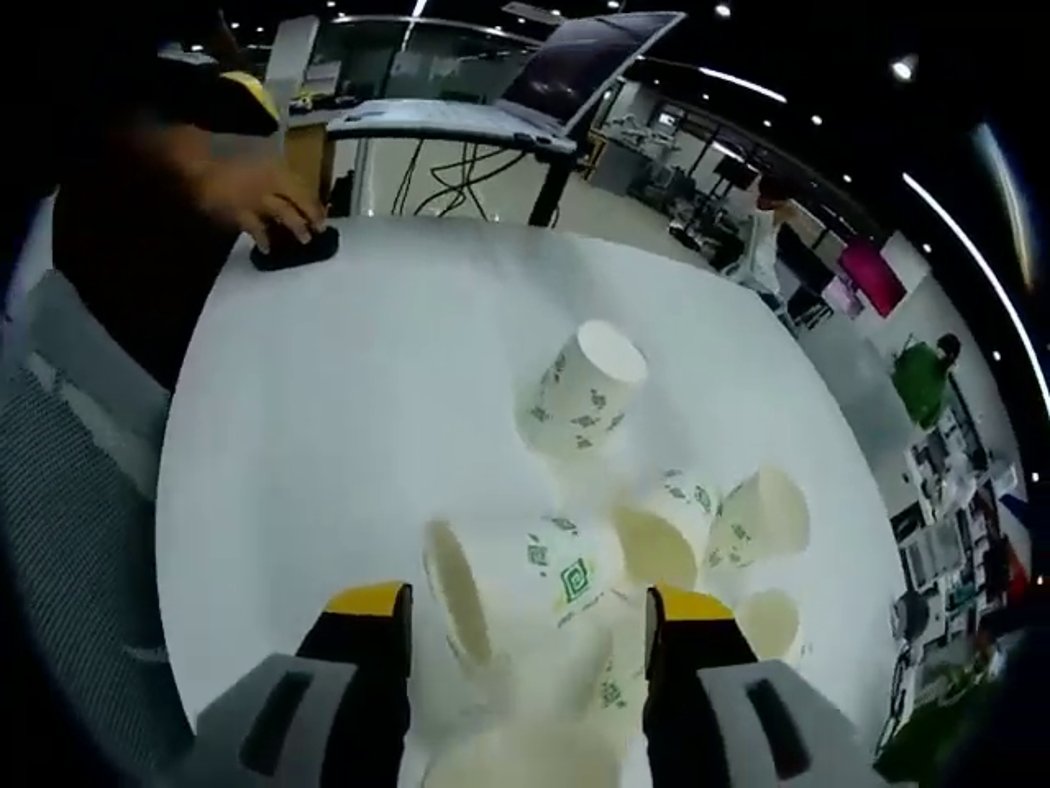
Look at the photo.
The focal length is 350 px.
If the robot finishes with the cup and moves on to the dark computer mouse, is its sideways motion in the image to the left or right?
Left.
Drag the dark computer mouse horizontally toward the nearest side edge of the frame. Which of its sides is at the front, left or right?
Left.
